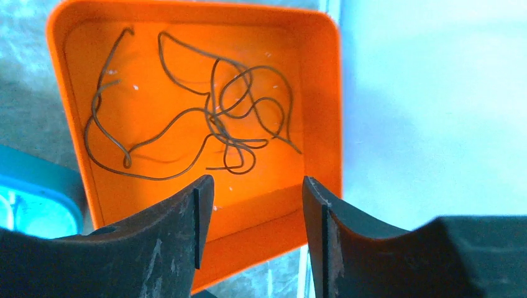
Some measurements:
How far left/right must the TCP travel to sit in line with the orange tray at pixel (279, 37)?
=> Looks like 1.5 centimetres right.
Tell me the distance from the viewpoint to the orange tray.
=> The orange tray sits about 24.2 centimetres away.
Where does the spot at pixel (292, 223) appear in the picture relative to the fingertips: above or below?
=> The spot at pixel (292, 223) appears below the fingertips in the picture.
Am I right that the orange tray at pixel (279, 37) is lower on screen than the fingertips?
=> No.
